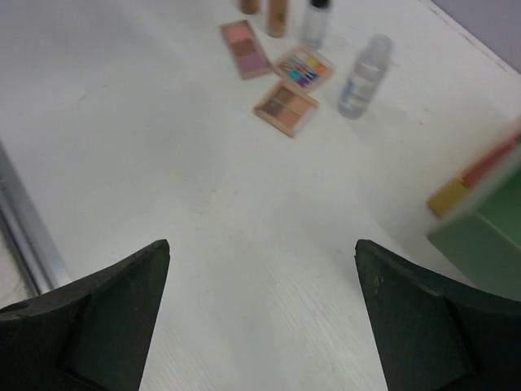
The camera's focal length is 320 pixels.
With respect to the fingertips, the brown palette located at (252, 63) shows up on the left side of the frame.
The gripper lines up with the square glitter palette located at (286, 107) by moving to the right.
